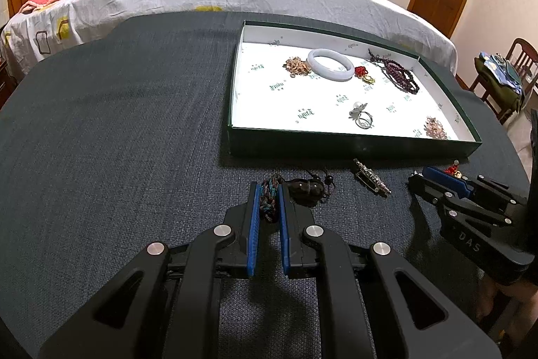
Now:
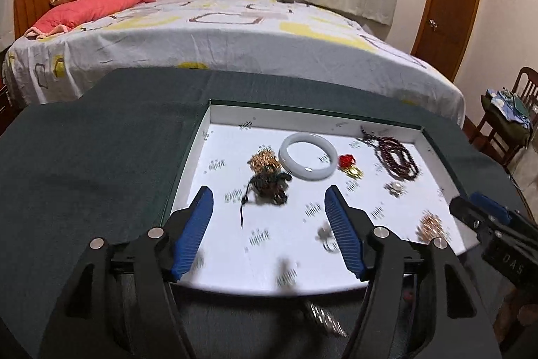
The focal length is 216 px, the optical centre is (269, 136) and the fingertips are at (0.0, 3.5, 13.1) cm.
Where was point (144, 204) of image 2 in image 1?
[197, 97]
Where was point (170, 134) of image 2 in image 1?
[208, 50]
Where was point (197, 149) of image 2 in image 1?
[239, 57]
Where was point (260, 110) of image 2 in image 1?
[287, 31]
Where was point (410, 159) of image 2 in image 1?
[411, 78]
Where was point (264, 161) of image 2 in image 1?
[298, 63]
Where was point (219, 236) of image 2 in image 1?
[272, 111]
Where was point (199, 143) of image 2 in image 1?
[239, 53]
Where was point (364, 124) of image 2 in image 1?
[371, 48]
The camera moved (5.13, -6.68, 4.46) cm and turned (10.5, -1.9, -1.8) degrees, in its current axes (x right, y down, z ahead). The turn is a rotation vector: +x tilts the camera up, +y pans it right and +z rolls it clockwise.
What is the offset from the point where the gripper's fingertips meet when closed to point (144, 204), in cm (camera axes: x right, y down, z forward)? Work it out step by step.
Same point in image 1: (197, 97)
Lens distortion: too large to triangulate
Depth by eye ≈ 17.2 cm
Right of the camera ≈ -11.8 cm
Down from the camera ≈ 6.4 cm
From the fingertips = (right, down, depth) - fingertips = (-11.8, 6.4, 17.2) - (0.0, 3.5, 13.1) = (-11.8, 2.9, 4.1) cm
Is that point where the fingertips would close? no
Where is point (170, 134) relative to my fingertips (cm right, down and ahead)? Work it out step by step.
Same point in image 1: (208, 50)
Lens distortion: small
Without the rotation = (208, 50) rotated by (-10.5, 1.9, 1.8) degrees = (221, 92)
Parallax in x = 221 - 170 = 51 px
Pixels from centre = 221 - 269 = -48 px
Depth = (focal length * move right - pixels from centre * move ahead) / parallax = (216 * 5.13 - (-48) * 4.46) / 51 = (1108.08 - (-214.08)) / 51 = 1322.16 / 51 = 25.9 cm
Right of the camera ≈ -12.8 cm
Down from the camera ≈ -0.2 cm
From the fingertips = (right, down, depth) - fingertips = (-12.8, -0.2, 25.9) - (0.0, 3.5, 13.1) = (-12.8, -3.7, 12.8) cm
Is that point where the fingertips would close? no
